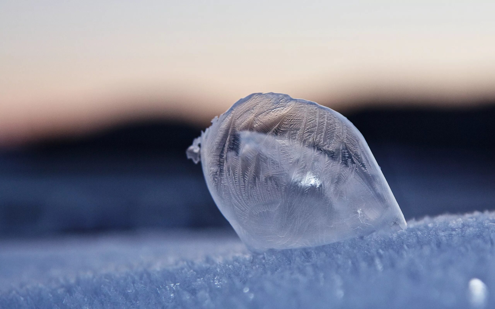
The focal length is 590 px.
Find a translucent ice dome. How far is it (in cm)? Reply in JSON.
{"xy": [292, 174], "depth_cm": 13.0}
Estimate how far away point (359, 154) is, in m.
0.13
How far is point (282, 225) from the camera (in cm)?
13.1
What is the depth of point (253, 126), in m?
0.13
